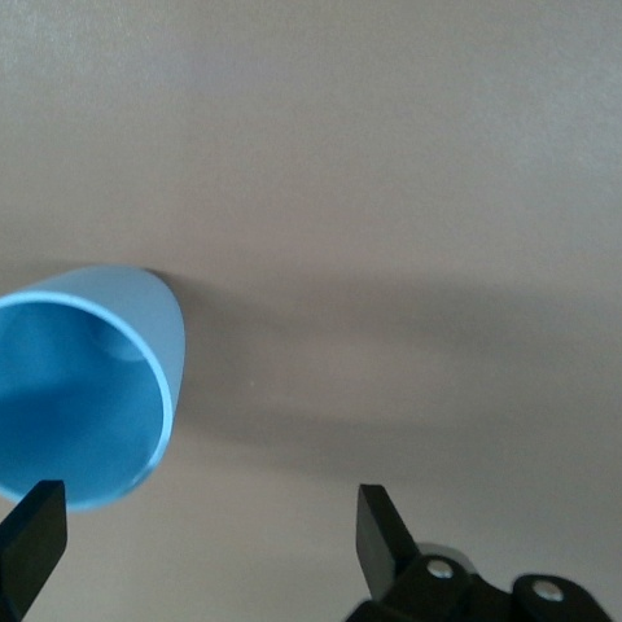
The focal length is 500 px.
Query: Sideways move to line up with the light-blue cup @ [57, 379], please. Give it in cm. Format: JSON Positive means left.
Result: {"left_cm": 7.8}
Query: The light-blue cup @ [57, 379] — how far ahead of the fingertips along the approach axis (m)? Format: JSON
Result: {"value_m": 0.074}
